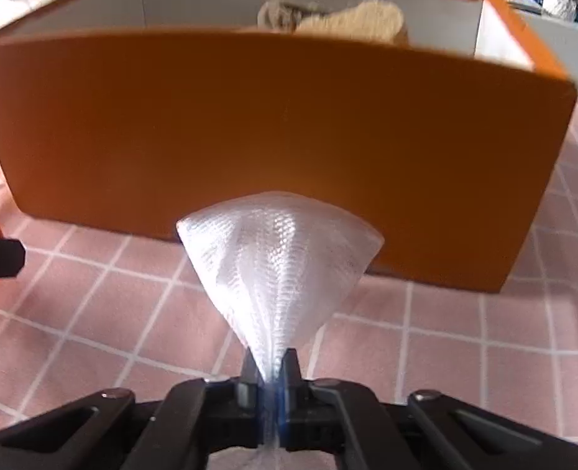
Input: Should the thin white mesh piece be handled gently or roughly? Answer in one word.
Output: Gently
Input: which one closer to camera, pixel column 173, row 207 or pixel column 403, row 84?
Output: pixel column 403, row 84
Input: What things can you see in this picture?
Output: I can see an orange box with a tan object and a greyish object in it, a white mesh piece held by a black gripper, and a pinkish surface with a pale grid of lines.
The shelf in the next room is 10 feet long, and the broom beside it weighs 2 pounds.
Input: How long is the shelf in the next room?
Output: 10 feet long
Input: Checking: how far is the open orange box near column 256, row 129 from my camera right now?
Output: ~19.2 centimetres
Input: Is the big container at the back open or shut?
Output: It is open at the top.
